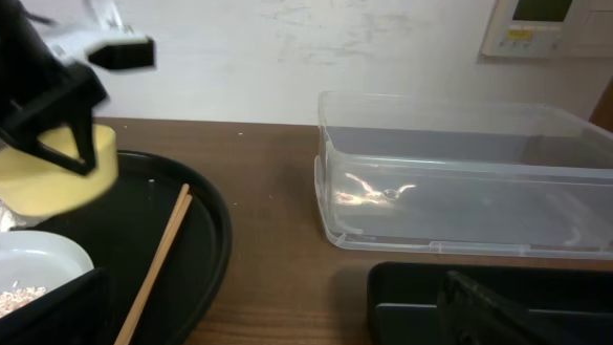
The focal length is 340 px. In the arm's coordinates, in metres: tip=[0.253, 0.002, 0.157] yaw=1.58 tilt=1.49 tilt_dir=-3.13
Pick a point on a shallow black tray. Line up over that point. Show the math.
Shallow black tray: at (565, 295)
Spot straight below the gripper: below the picture
Error right in the picture ≈ 0.245 m
Error up in the picture ≈ 0.127 m
Picture right, in the arm's axes = (cos(yaw), sin(yaw)) = (cos(1.58), sin(1.58)) = (-0.009, 1.000)
Picture up, in the arm's axes = (-sin(yaw), cos(yaw)) = (-1.000, -0.009)
Move = error right · picture right + error up · picture up = 0.245 · (-0.009, 1.000) + 0.127 · (-1.000, -0.009) = (-0.129, 0.244) m
New position = tip + move = (0.253, 0.002) + (-0.129, 0.244) = (0.124, 0.246) m
Length of the move = √((-0.129)² + 0.244²) = 0.276 m
Already lined up (within 0.02 m)? 0.276 ≥ 0.02, so no
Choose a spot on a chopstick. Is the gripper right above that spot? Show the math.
Chopstick: at (176, 216)
Spot straight below the gripper: below the picture
Error right in the picture ≈ -0.101 m
Error up in the picture ≈ 0.220 m
Picture right, in the arm's axes = (cos(yaw), sin(yaw)) = (cos(1.58), sin(1.58)) = (-0.009, 1.000)
Picture up, in the arm's axes = (-sin(yaw), cos(yaw)) = (-1.000, -0.009)
Move = error right · picture right + error up · picture up = -0.101 · (-0.009, 1.000) + 0.220 · (-1.000, -0.009) = (-0.219, -0.103) m
New position = tip + move = (0.253, 0.002) + (-0.219, -0.103) = (0.034, -0.101) m
Length of the move = √((-0.219)² + (-0.103)²) = 0.242 m
Lined up (within 0.02 m)? 0.242 ≥ 0.02, so no
